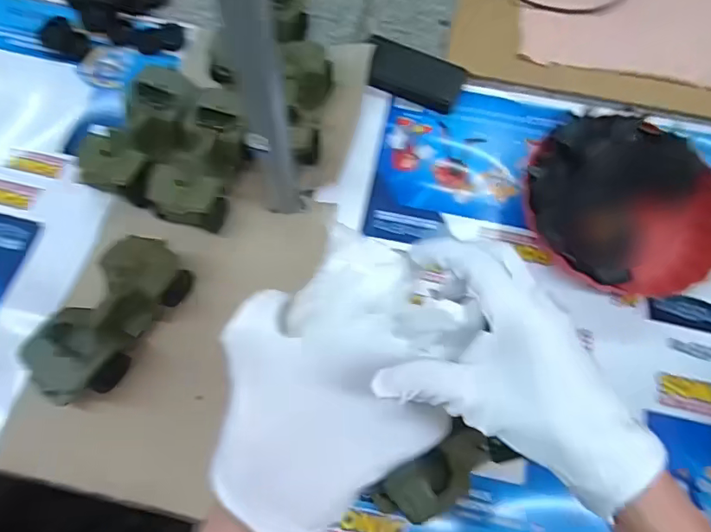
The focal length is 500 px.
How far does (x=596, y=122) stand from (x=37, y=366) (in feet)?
2.247

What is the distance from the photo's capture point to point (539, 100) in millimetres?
653

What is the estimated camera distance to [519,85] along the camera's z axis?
69.7cm

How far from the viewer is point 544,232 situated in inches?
22.99

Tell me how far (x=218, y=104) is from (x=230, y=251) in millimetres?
182

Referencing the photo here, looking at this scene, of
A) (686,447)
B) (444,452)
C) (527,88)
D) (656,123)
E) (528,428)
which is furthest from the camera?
(527,88)

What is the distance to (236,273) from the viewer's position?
2.050 ft

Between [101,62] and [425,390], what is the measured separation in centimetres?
70.4

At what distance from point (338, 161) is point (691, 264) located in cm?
43.2

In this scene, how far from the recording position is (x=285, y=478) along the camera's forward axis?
0.910 ft

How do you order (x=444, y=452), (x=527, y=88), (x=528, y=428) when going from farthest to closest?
(x=527, y=88)
(x=444, y=452)
(x=528, y=428)

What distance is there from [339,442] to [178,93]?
1.679 feet

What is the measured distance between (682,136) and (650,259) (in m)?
0.158

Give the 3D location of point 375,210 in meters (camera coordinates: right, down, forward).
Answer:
(0.026, -0.072, 0.635)

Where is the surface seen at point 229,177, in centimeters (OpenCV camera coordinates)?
(-15.7, -11.0, 61.7)

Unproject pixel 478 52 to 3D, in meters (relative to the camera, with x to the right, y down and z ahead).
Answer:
(0.180, -0.312, 0.721)

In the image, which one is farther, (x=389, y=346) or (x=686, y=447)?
(x=686, y=447)

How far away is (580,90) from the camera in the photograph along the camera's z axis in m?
0.674

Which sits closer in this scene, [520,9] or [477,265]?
[477,265]

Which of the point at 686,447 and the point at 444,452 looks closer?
the point at 444,452

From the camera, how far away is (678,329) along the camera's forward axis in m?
0.574

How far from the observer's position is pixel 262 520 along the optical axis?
0.269m

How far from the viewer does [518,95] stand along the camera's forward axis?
26.43 inches
